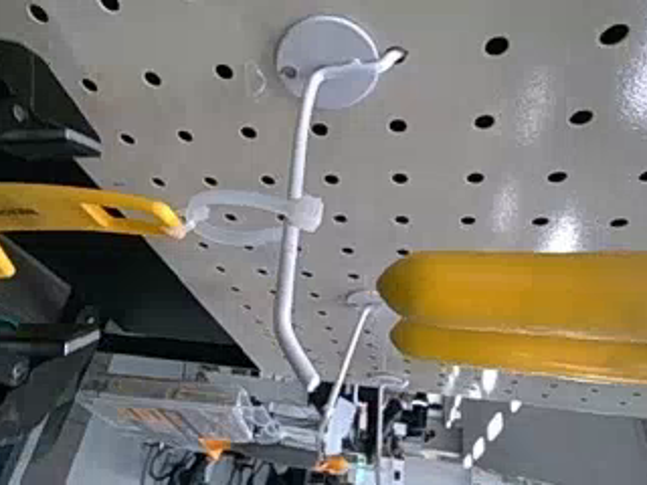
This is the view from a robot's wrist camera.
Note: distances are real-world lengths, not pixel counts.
how far apart pixel column 130, row 118 and pixel column 259, row 164 -> Roughly 5.7cm.
ok so pixel column 544, row 166 and the white hook near column 294, row 257, which one is further away from the camera in this shot -> Pixel column 544, row 166.
is pixel column 259, row 164 behind the yellow handle near column 57, row 207 depth-wise
Write 1 for yes and 0 for no. -> 1
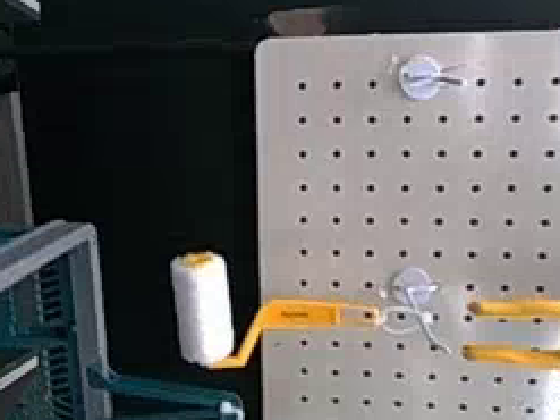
how far apart the paint roller near column 298, row 314 and pixel column 80, row 91 -> Roughly 30.8cm.
ok so pixel column 171, row 30 and the paint roller near column 298, row 314, which one is further away from the camera in this shot -> Pixel column 171, row 30.
is pixel column 361, row 337 behind pixel column 200, row 282 depth-wise
Write 1 for yes and 0 for no. -> 1
